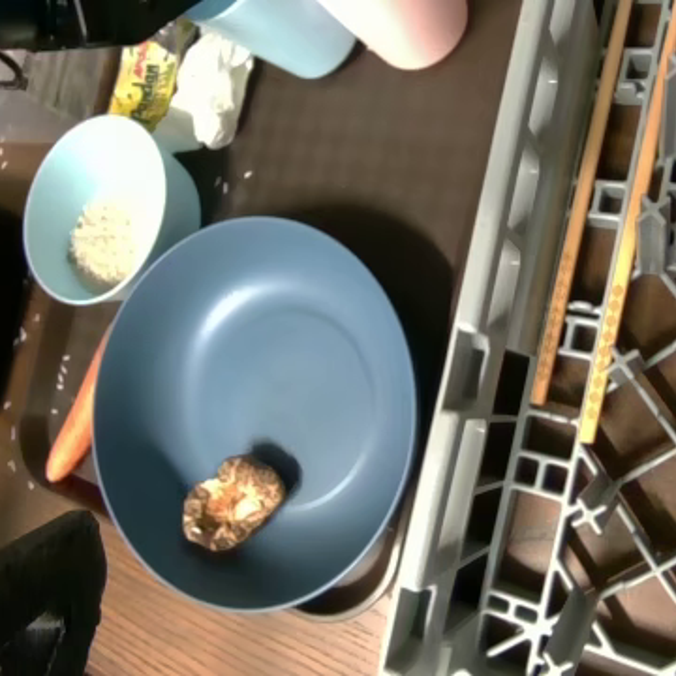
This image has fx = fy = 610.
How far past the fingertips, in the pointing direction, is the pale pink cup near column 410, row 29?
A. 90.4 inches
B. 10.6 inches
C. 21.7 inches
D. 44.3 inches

B

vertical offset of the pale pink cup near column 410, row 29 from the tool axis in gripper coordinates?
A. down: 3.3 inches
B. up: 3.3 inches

B

